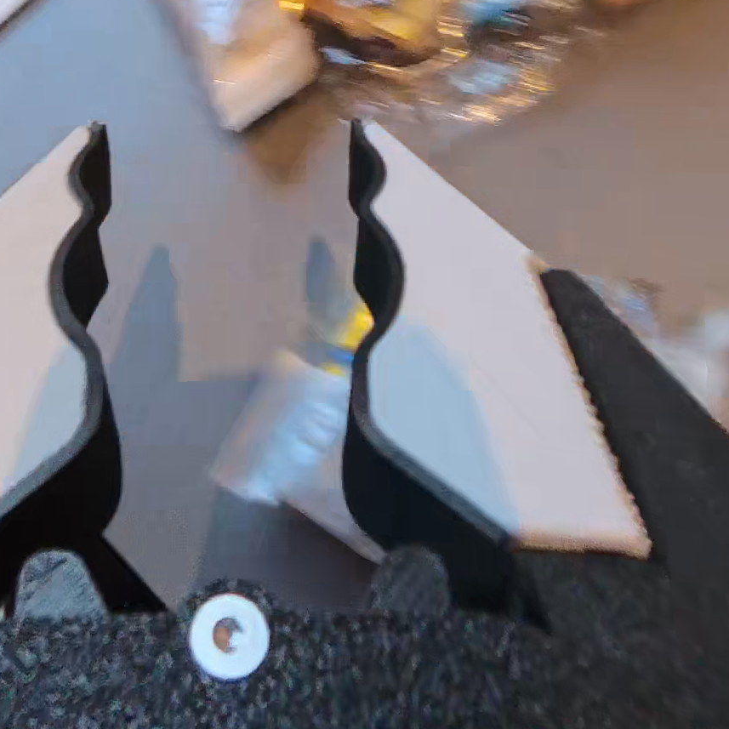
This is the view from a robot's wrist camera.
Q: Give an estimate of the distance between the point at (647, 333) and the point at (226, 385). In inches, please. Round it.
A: Around 6 in
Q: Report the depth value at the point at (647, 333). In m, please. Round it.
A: Around 0.25 m
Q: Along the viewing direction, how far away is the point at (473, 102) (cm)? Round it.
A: Around 27 cm
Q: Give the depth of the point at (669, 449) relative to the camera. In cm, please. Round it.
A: Around 8 cm
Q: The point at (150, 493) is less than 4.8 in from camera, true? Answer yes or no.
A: No
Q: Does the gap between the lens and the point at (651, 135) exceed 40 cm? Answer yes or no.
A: No
